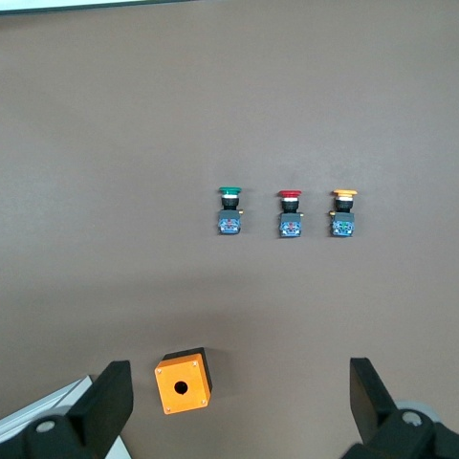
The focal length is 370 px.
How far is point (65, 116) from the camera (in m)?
0.632
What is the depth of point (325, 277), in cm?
64.4
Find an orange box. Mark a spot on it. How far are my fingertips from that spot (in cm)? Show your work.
Where the fingertips would meet: pixel (240, 365), depth ≈ 16.4 cm
Orange box: pixel (183, 373), depth ≈ 58.9 cm
Forward = object depth - fingertip depth = 58.9 - 16.4 = 42.5 cm
Right of the fingertips ≈ -12.0 cm
Down from the fingertips ≈ 16.8 cm
Distance = √(forward² + right² + down²) = √(42.5² + (-12.0)² + 16.8²) = 47.2 cm
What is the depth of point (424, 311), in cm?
64.7
